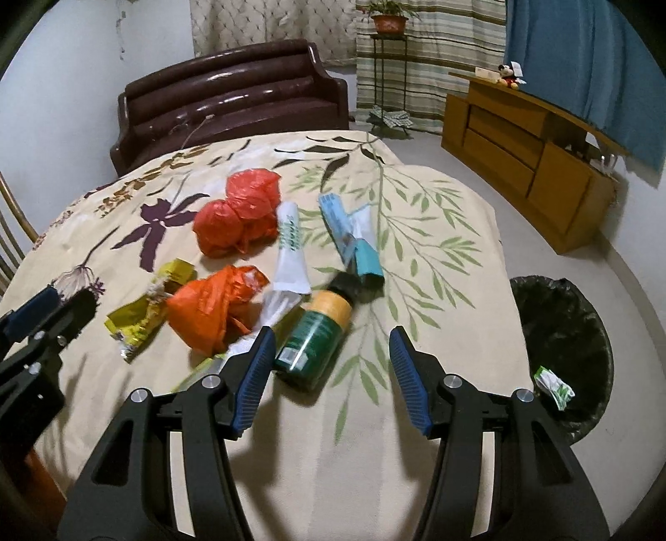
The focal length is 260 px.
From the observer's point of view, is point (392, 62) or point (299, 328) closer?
point (299, 328)

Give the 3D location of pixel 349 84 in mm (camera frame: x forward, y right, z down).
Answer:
(2101, 165, -1850)

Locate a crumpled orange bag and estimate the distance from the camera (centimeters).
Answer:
[208, 308], 11.6 centimeters

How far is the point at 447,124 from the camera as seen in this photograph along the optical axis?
1.648 meters

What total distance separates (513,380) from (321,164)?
0.283 meters

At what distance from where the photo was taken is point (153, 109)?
1.459 metres

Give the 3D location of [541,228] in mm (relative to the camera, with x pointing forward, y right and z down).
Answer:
(1051, 1138, -221)

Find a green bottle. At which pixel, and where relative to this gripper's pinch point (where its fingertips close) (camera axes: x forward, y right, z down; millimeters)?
(313,336), offset (-10, -11, -4)

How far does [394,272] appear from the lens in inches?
6.64

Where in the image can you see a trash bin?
(570, 333)

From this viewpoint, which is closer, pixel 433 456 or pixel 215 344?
pixel 433 456

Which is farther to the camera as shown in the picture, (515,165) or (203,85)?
(203,85)

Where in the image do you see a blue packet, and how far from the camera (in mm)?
(350,236), 169 mm

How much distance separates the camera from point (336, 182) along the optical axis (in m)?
0.257

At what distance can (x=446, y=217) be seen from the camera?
204 millimetres

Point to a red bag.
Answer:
(237, 216)

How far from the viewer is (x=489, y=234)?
0.647ft

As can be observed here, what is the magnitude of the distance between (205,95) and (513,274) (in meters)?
2.526

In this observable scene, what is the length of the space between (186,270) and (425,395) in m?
0.173

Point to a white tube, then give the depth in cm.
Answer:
[291,253], 17.5 cm

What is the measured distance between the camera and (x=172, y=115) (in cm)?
155.8

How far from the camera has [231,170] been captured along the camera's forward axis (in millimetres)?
292

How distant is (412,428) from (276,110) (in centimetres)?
207.7
